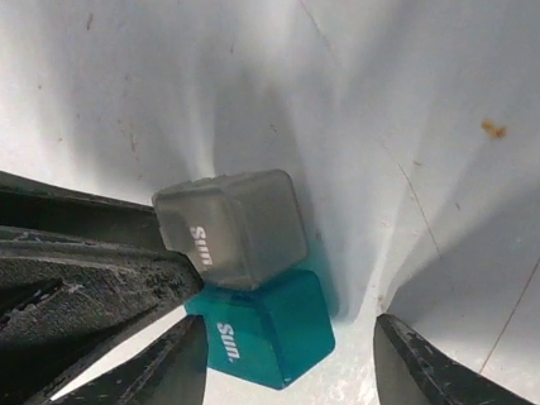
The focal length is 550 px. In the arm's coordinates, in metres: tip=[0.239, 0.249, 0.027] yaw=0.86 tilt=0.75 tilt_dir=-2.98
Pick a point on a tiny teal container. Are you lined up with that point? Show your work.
Tiny teal container: at (267, 323)
Spot straight below the gripper: (290, 324)
Error right in the image ≈ -0.001 m
Error up in the image ≈ 0.004 m
Image right, in the arm's axes = (cos(yaw), sin(yaw)) = (cos(0.86), sin(0.86)) = (0.652, 0.758)
Image up, in the arm's axes = (-sin(yaw), cos(yaw)) = (-0.758, 0.652)
Move = error right × image right + error up × image up = -0.001 × (0.652, 0.758) + 0.004 × (-0.758, 0.652) = (-0.004, 0.002) m
Target = tip + move = (0.239, 0.249) + (-0.004, 0.002) = (0.235, 0.251) m
Distance to move = √((-0.004)² + 0.002²) = 0.004 m
Lined up (within 0.02 m)? 0.004 < 0.02, so yes
